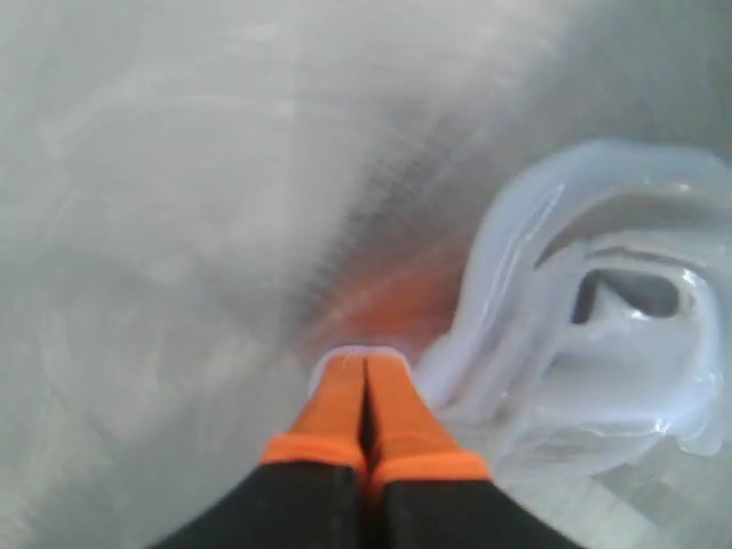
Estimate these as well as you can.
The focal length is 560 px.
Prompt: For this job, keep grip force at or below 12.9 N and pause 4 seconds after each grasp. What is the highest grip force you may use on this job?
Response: The highest grip force I may use is 12.9 N.

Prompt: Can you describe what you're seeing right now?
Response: I see my gripper's fingertips over a dull, scuffed metallic surface, with a glossy, translucent whitish looped item on the right.

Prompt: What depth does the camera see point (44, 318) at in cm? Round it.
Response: approximately 12 centimetres

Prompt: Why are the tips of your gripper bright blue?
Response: They're orange, not blue.

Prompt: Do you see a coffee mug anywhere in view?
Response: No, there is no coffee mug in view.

